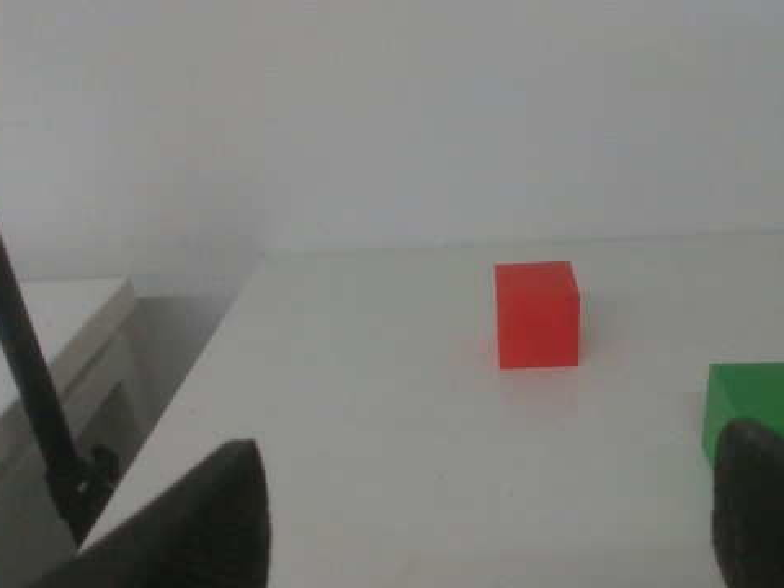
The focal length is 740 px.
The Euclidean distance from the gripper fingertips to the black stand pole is 387 mm.
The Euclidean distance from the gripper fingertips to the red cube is 344 mm.
